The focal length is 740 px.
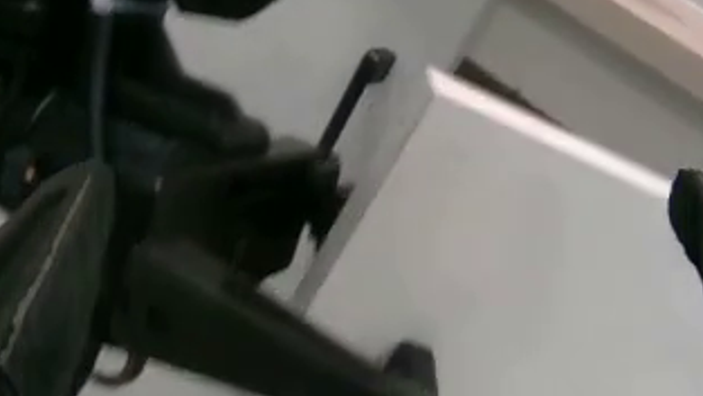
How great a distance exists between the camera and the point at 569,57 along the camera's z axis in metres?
0.39

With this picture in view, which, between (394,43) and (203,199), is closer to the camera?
(203,199)

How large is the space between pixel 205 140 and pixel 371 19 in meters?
0.28

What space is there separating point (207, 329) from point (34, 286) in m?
0.07

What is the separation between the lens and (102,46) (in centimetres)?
20.6

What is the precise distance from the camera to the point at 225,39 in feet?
1.73

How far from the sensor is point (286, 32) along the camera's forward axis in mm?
495

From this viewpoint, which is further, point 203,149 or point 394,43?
point 394,43

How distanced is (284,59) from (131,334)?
0.36 m

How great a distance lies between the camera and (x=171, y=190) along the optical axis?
184 mm

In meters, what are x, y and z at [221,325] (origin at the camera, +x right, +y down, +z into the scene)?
(-0.028, 0.027, 0.156)

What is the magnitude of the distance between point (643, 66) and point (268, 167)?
0.24 metres

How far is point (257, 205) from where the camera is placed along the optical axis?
0.22 m

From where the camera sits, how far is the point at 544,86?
0.40 meters

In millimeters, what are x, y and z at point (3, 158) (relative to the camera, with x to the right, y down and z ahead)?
(-101, -11, 212)

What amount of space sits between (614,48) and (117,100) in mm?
265

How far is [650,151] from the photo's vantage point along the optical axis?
37.5 cm

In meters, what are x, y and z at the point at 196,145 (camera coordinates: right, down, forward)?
(-0.043, -0.014, 0.202)

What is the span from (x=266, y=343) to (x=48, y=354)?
67mm

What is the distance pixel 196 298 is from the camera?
15.4 centimetres
